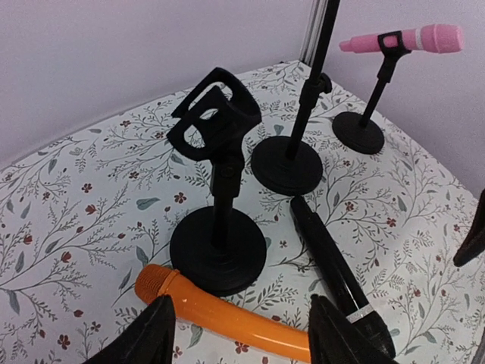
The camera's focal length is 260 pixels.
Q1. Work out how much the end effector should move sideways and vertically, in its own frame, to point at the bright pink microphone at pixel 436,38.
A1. Move the gripper 0.268 m right and 0.154 m up.

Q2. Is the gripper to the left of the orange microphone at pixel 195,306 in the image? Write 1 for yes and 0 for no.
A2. 0

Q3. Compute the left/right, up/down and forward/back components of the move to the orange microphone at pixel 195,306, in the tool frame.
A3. Using the gripper's own axes, the move from the fingertips to the orange microphone at pixel 195,306 is 0.042 m left, 0.116 m down and 0.084 m forward.

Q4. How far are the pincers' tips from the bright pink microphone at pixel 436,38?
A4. 0.393 m in a straight line.

